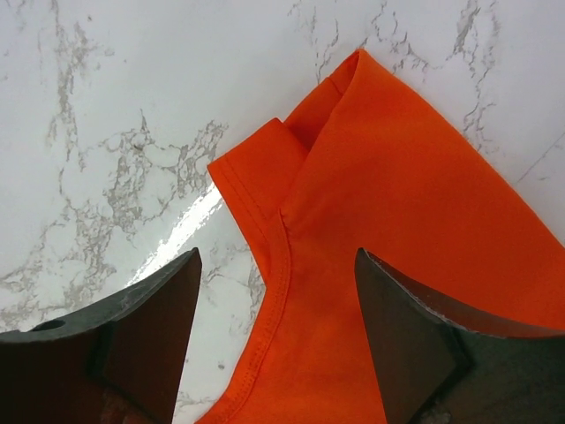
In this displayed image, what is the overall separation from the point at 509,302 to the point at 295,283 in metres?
0.119

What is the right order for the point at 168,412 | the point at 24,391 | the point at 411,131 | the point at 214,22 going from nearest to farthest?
the point at 24,391
the point at 168,412
the point at 411,131
the point at 214,22

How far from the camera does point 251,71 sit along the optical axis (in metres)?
0.207

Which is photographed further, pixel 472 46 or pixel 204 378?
pixel 204 378

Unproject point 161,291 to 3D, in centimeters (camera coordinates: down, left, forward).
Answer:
(2.3, 3.5, 10.2)

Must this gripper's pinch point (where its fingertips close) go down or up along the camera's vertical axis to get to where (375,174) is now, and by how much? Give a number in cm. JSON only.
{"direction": "up", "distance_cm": 4.2}

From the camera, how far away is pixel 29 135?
22.5cm

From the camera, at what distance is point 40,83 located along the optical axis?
0.223 meters

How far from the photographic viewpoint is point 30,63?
223 mm

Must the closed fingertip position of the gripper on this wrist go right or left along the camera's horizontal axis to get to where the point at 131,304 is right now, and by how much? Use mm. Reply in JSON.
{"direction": "left", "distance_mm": 37}

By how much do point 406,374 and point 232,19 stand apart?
0.207m

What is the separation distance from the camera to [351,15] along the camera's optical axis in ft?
0.653

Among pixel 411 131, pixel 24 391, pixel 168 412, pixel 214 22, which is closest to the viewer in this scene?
pixel 24 391

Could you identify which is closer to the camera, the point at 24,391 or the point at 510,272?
the point at 24,391

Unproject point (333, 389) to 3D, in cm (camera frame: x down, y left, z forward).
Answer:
(10.2, -3.0, 19.8)

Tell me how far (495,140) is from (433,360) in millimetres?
163

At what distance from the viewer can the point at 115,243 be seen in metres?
0.220

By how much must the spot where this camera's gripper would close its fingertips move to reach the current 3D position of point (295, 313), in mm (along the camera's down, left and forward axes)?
(38, -10, 53)

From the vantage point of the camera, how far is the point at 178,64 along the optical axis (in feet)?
0.695

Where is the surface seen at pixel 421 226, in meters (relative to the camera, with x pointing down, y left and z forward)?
(0.008, -0.079, 0.193)

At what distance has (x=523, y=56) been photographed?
0.189m

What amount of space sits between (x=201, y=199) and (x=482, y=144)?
6.54 inches

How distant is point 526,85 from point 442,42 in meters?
0.052

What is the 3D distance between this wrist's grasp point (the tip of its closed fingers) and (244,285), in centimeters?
6.9

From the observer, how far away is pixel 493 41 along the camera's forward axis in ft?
0.626

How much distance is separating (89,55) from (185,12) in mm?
68

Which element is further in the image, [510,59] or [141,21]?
[141,21]
